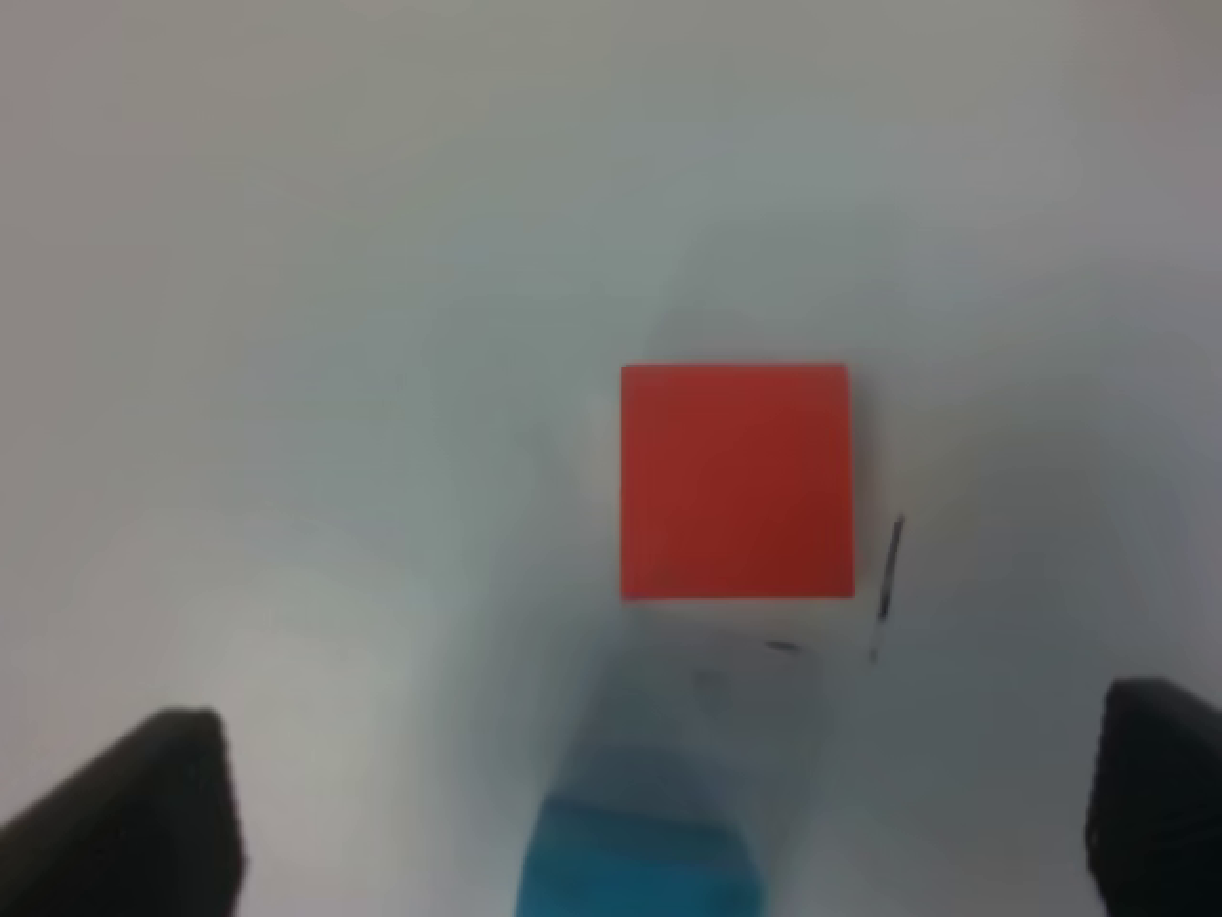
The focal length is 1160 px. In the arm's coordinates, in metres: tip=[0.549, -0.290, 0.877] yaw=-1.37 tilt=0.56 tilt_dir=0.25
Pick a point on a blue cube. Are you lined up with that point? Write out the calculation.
Blue cube: pixel (642, 860)
Spot straight below the gripper: (625, 704)
Offset right in the picture ≈ 0.002 m
Offset up in the picture ≈ -0.023 m
Picture right, in the arm's axes = (cos(yaw), sin(yaw)) = (cos(-1.37), sin(-1.37)) = (0.199, -0.980)
Picture up, in the arm's axes = (-sin(yaw), cos(yaw)) = (0.980, 0.199)
Move = offset right × picture right + offset up × picture up = 0.002 × (0.199, -0.980) + (-0.023) × (0.980, 0.199) = (-0.022, -0.007) m
Target = tip + move = (0.549, -0.290) + (-0.022, -0.007) = (0.527, -0.297) m
Length of the move = √((-0.022)² + (-0.007)²) = 0.023 m
Lined up (within 0.02 m)? 0.023 ≥ 0.02, so no
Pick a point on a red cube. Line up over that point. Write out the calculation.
Red cube: pixel (736, 484)
Spot straight below the gripper: (625, 704)
Offset right in the picture ≈ 0.018 m
Offset up in the picture ≈ 0.038 m
Picture right, in the arm's axes = (cos(yaw), sin(yaw)) = (cos(-1.37), sin(-1.37)) = (0.199, -0.980)
Picture up, in the arm's axes = (-sin(yaw), cos(yaw)) = (0.980, 0.199)
Move = offset right × picture right + offset up × picture up = 0.018 × (0.199, -0.980) + 0.038 × (0.980, 0.199) = (0.041, -0.010) m
Target = tip + move = (0.549, -0.290) + (0.041, -0.010) = (0.590, -0.300) m
Length of the move = √(0.041² + (-0.010)²) = 0.042 m
Lined up before the move (within 0.02 m)? 0.042 ≥ 0.02, so no
